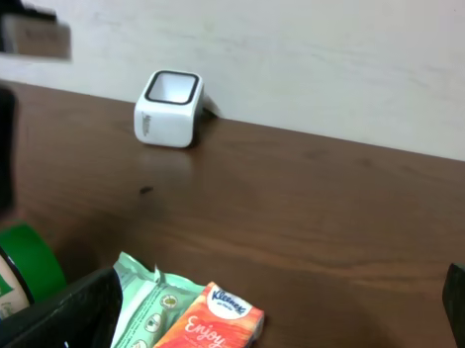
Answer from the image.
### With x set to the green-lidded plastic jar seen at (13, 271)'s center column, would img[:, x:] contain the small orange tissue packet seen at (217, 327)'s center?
yes

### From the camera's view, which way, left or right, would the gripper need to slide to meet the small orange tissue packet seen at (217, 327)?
left

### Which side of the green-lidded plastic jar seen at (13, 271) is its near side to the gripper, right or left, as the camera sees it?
right

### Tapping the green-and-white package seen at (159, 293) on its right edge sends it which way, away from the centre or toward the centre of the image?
away from the centre

